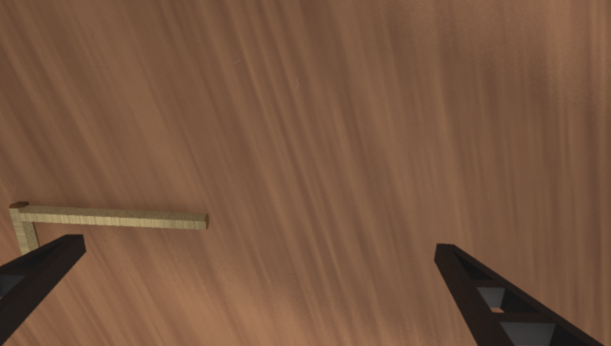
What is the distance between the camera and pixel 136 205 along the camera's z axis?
0.554 ft

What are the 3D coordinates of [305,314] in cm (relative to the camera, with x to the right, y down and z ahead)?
(0.0, 6.6, 18.8)

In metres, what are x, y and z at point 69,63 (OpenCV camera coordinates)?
(-0.086, -0.040, 0.148)

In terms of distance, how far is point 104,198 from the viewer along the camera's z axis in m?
0.168

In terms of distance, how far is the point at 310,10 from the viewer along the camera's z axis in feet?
0.455

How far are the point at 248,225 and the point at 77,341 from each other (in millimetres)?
112

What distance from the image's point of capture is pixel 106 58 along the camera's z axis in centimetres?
14.7

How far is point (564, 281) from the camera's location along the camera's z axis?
0.176 metres

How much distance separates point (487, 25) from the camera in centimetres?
13.9

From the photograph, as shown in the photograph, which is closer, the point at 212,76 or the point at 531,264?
the point at 212,76

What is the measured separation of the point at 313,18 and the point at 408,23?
0.032m

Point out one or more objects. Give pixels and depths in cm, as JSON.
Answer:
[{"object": "hex key", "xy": [89, 215], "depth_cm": 16.4}]

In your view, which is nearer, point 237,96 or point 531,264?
point 237,96

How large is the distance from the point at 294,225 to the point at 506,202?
0.086 m

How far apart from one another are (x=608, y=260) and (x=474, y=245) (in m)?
0.056

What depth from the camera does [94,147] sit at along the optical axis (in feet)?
0.524

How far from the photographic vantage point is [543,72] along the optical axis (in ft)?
0.473
